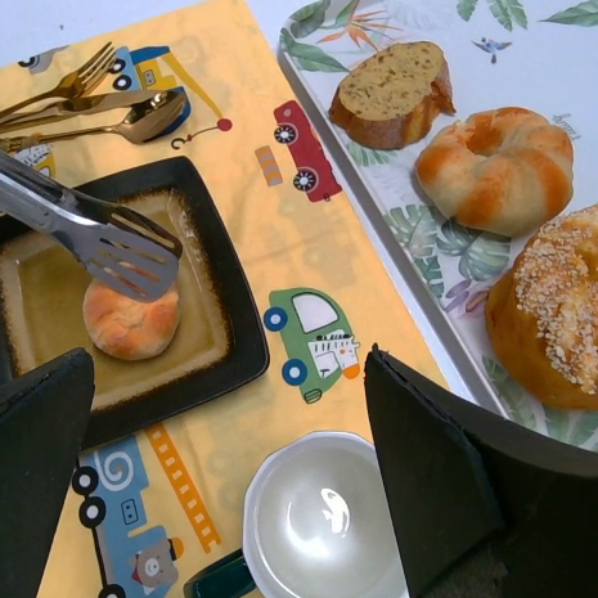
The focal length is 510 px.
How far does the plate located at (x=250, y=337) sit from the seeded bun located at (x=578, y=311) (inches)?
7.8 in
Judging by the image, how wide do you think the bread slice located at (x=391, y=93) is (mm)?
105 mm
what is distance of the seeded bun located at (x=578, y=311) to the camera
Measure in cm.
27.9 cm
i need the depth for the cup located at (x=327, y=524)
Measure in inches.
12.5 in
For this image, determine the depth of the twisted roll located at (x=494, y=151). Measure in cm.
38.7 cm
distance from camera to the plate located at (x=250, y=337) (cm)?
34.9 cm
